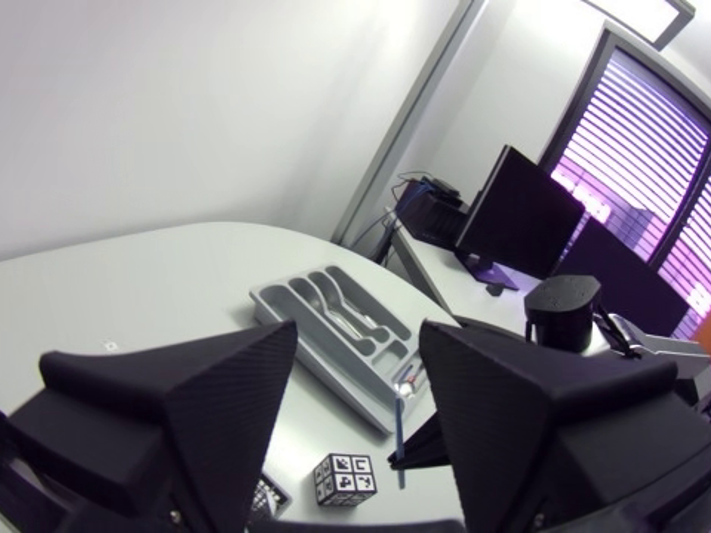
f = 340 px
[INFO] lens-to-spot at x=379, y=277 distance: 100.5 cm
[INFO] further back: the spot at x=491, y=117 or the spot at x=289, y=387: The spot at x=491, y=117
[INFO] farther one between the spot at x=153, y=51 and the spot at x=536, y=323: The spot at x=153, y=51
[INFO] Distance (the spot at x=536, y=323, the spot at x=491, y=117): 212.2 cm
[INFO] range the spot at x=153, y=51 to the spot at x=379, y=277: 83.2 cm
